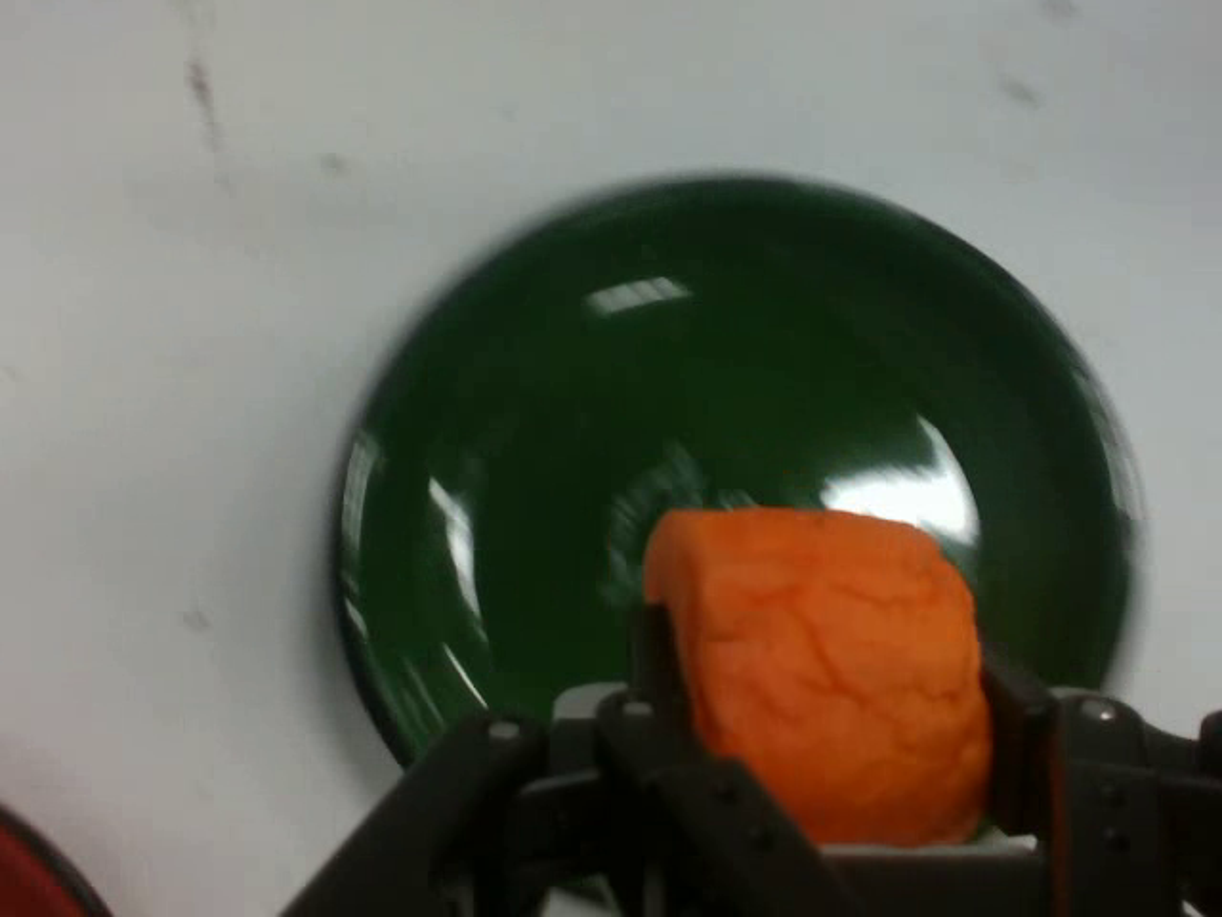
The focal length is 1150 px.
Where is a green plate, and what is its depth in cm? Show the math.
Position in the image: (728, 342)
Endpoints: (342, 493), (1103, 409)
Apparent size = sqrt((1103 - 342)^2 + (493 - 409)^2) = 766 px
True size: about 22.8 cm
Depth = focal length * true size / apparent size = 1150 * 22.8 / 766 = 34.2 cm
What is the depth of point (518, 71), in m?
0.407
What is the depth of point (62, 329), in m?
0.376
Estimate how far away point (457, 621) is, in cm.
33.5
